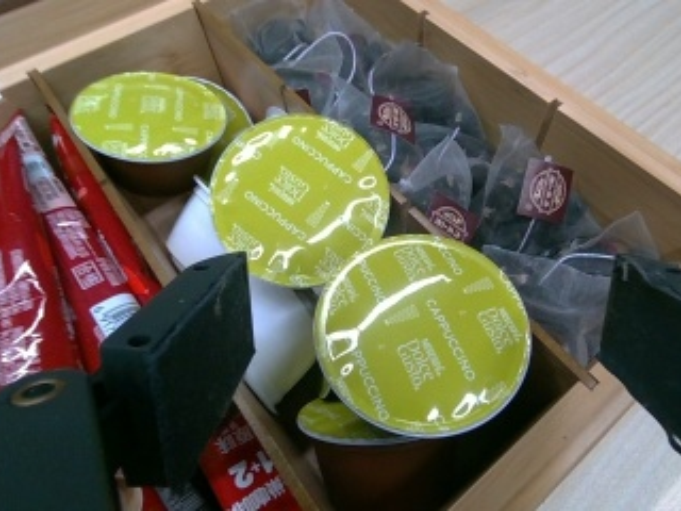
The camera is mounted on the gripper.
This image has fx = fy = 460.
Input: Looking at this photo, what's the depth of the yellow-green foil lid seen at x=422, y=337? Report lengths in cm.
Output: 11.3
Input: How wide is the yellow-green foil lid seen at x=422, y=337 from the gripper's point of view? Report lengths in cm.
Output: 5.1
